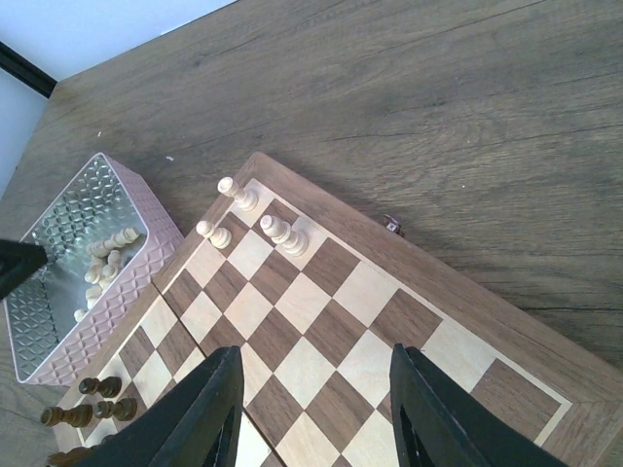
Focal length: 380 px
I'd like to know the width of the light square @ column 304, row 372.
2.9 cm wide.
Roughly how far is the board @ column 314, row 320 from the light square @ column 304, row 372 in the actual scene?
roughly 3.1 cm
Please report the distance between the lens and the board.
The board sits about 23.8 cm away.
